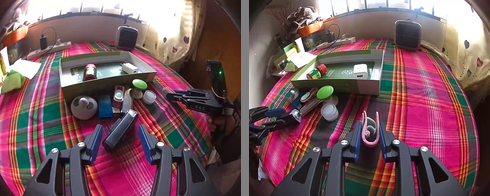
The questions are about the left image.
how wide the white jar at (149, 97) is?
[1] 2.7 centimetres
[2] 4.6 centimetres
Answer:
1
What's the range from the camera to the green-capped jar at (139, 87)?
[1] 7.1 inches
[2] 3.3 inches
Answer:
1
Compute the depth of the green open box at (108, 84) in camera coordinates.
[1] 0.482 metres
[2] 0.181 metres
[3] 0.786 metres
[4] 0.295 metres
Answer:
2
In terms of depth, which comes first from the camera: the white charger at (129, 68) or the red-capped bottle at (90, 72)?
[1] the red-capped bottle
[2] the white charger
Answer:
1
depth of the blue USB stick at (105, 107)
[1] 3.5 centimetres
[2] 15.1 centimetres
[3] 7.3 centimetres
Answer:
2
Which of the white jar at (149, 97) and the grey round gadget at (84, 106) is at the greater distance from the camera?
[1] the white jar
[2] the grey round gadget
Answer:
1
